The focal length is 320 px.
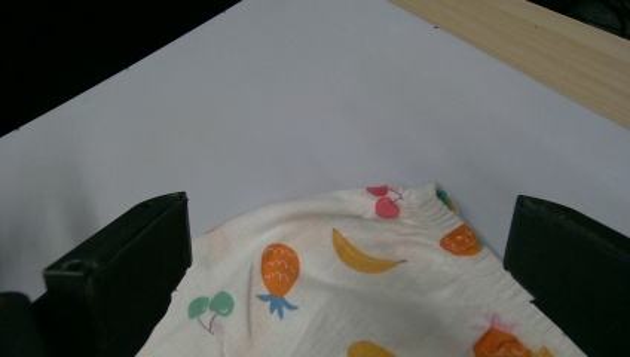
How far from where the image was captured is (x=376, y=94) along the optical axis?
0.252 meters

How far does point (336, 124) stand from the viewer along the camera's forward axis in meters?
0.245

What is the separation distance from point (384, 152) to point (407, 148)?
16 millimetres

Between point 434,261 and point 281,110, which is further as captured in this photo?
point 281,110

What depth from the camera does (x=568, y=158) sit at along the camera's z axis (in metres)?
0.191

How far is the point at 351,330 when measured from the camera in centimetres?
16.3

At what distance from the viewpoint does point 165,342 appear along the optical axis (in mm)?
186

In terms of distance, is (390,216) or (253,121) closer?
(390,216)

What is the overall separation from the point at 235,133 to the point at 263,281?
127 millimetres

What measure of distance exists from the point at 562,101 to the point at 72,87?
513mm

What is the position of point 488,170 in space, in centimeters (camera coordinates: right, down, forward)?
(10.7, -0.5, 19.9)

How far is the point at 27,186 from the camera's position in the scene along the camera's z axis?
28.8 centimetres

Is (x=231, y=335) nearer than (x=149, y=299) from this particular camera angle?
No

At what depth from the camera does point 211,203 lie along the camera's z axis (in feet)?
0.765

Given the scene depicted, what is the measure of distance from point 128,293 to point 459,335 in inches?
5.69

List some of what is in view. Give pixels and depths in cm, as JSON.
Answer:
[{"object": "waistband", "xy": [415, 204], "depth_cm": 17.4}]

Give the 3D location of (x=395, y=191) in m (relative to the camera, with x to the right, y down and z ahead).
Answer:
(0.046, 0.007, 0.181)

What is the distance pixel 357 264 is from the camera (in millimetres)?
183
